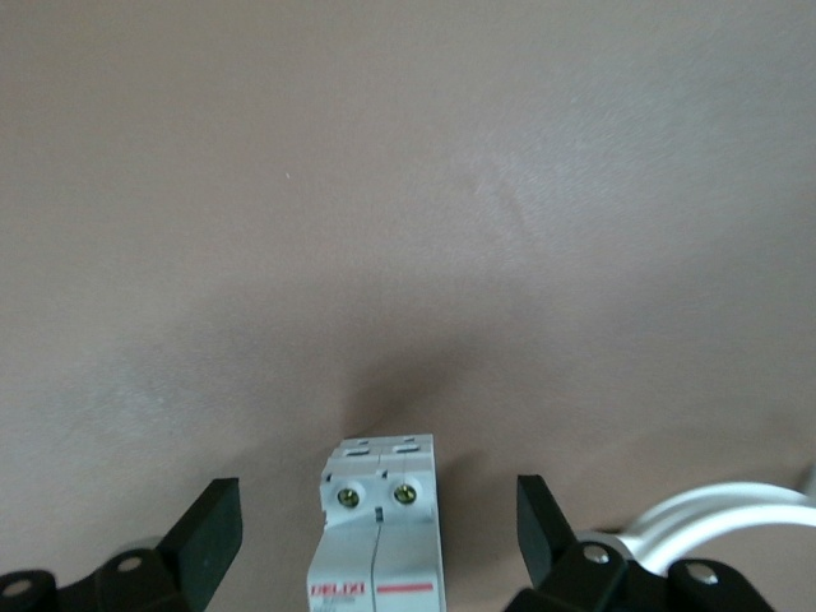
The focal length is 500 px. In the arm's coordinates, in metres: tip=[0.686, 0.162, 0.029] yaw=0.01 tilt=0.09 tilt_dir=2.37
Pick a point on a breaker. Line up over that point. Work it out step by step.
Breaker: at (380, 523)
Spot straight below the gripper: (378, 487)
Error right in the picture ≈ 0.002 m
Error up in the picture ≈ -0.007 m
Picture right, in the arm's axes = (cos(yaw), sin(yaw)) = (cos(0.01), sin(0.01)) = (1.000, 0.010)
Picture up, in the arm's axes = (-sin(yaw), cos(yaw)) = (-0.010, 1.000)
Move = error right · picture right + error up · picture up = 0.002 · (1.000, 0.010) + (-0.007) · (-0.010, 1.000) = (0.002, -0.007) m
Goal = tip + move = (0.686, 0.162) + (0.002, -0.007) = (0.688, 0.155) m
Length of the move = √(0.002² + (-0.007)²) = 0.007 m
Lined up before moving (within 0.02 m)? 0.007 < 0.02, so yes
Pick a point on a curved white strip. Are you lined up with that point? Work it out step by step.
Curved white strip: at (727, 517)
Spot straight below the gripper: (378, 487)
Error right in the picture ≈ 0.127 m
Error up in the picture ≈ -0.020 m
Picture right, in the arm's axes = (cos(yaw), sin(yaw)) = (cos(0.01), sin(0.01)) = (1.000, 0.010)
Picture up, in the arm's axes = (-sin(yaw), cos(yaw)) = (-0.010, 1.000)
Move = error right · picture right + error up · picture up = 0.127 · (1.000, 0.010) + (-0.020) · (-0.010, 1.000) = (0.127, -0.019) m
Goal = tip + move = (0.686, 0.162) + (0.127, -0.019) = (0.813, 0.143) m
Length of the move = √(0.127² + (-0.019)²) = 0.128 m
Lined up (within 0.02 m)? 0.128 ≥ 0.02, so no
